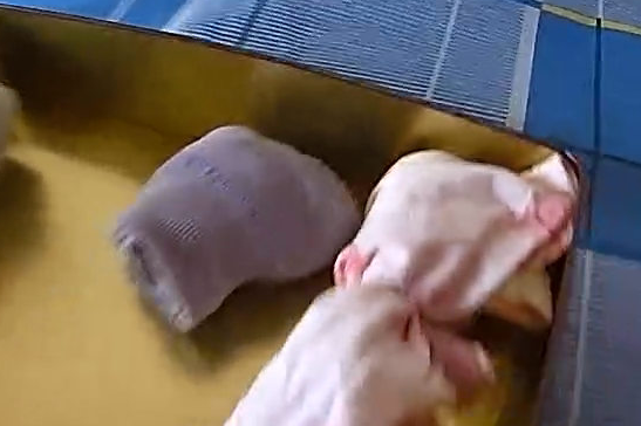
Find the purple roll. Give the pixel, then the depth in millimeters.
(x=233, y=214), 228 mm
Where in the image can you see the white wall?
This photo doesn't show any white wall.
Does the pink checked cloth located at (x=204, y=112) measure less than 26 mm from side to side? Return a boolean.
I don't see the pink checked cloth anywhere in the frame.
